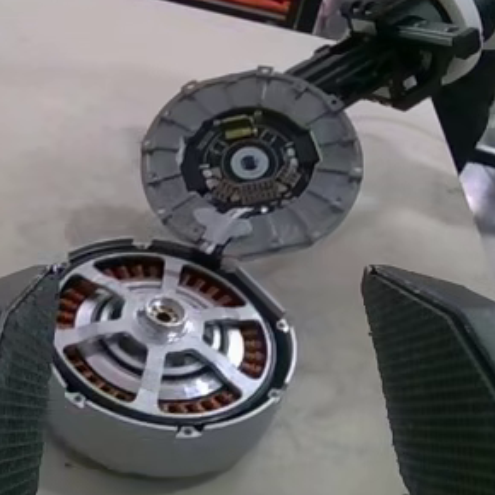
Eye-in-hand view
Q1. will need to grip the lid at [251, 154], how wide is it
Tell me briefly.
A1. 3.3 in, roughly.

